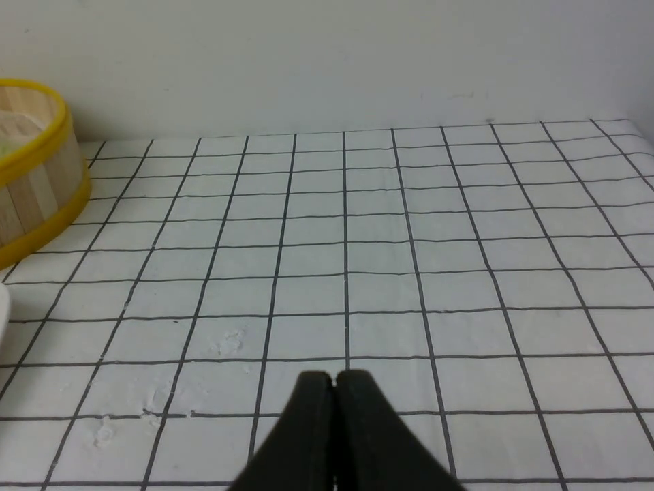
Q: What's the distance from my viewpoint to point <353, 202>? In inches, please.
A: 19.4
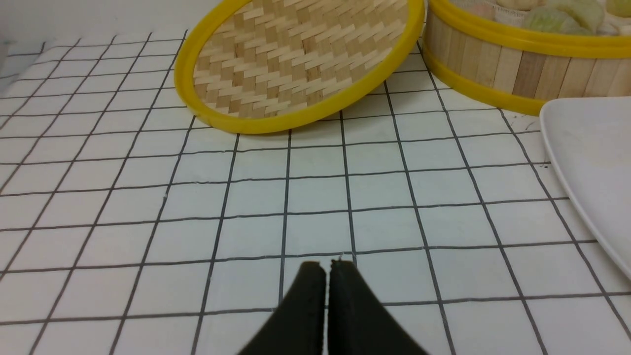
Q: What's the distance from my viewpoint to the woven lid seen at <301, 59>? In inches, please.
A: 18.3
